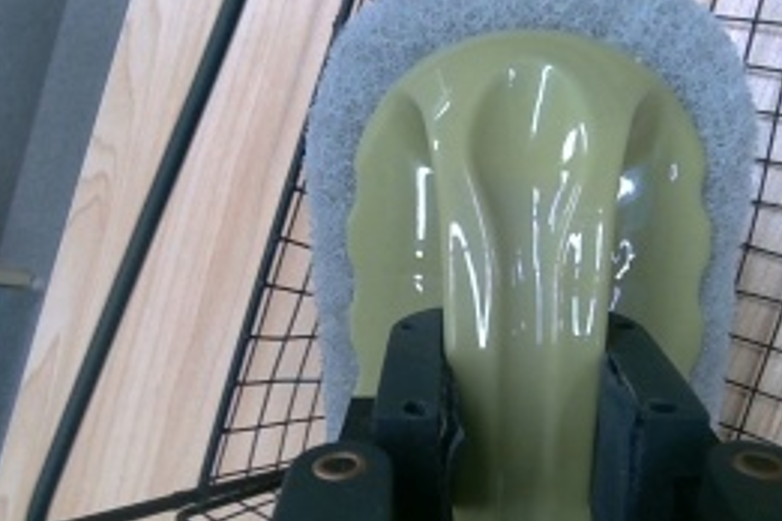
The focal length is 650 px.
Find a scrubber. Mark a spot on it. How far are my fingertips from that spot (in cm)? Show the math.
Where the fingertips would meet: pixel (505, 363), depth ≈ 11.2 cm
Scrubber: pixel (531, 142), depth ≈ 8.8 cm
Ahead = object depth − fingertip depth = 8.8 − 11.2 = -2.4 cm
Right of the fingertips ≈ 0.1 cm
Down from the fingertips ≈ -3.2 cm
Distance = √(ahead² + right² + down²) = √((-2.4)² + 0.1² + (-3.2)²) = 4.0 cm
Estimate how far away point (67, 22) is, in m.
1.251
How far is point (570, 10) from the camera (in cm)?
10.2
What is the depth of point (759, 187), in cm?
18.6
